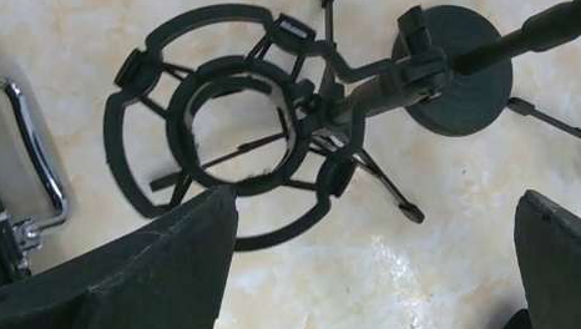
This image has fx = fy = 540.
the point at x=321, y=26-the point at x=419, y=62 closer to camera: The point at x=419, y=62
distance the point at x=529, y=171 to the point at x=321, y=26: 0.221 metres
d(the point at x=307, y=244, the point at x=419, y=62): 0.214 metres
closest between the point at x=384, y=90 and the point at x=529, y=171: The point at x=384, y=90
